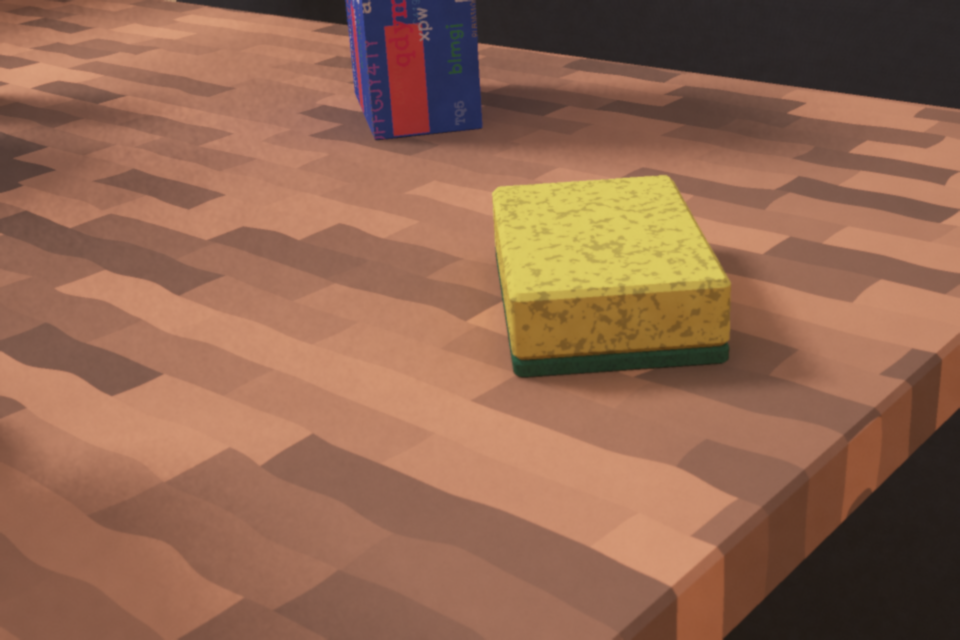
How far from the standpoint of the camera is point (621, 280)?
0.411 meters

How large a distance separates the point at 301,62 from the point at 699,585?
0.580 metres

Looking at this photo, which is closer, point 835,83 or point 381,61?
point 381,61

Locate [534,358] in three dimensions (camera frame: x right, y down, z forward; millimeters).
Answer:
(17, 12, 416)

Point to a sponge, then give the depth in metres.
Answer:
[607,278], 0.413 metres

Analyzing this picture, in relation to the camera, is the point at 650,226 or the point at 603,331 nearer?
the point at 603,331

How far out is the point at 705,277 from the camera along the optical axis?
409mm

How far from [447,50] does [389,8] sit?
3.6 centimetres

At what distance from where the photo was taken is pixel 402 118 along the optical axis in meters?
0.661

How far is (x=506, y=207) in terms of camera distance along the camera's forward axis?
478mm

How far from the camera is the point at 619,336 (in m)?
0.412

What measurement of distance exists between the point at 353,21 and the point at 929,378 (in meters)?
0.392

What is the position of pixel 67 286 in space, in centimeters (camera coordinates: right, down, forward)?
(-16.0, -1.3, 51.0)

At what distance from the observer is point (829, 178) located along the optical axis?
22.58 inches

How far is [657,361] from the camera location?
16.38 inches

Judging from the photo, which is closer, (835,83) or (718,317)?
(718,317)

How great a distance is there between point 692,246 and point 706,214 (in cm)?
11.3

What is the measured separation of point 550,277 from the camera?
0.416 m
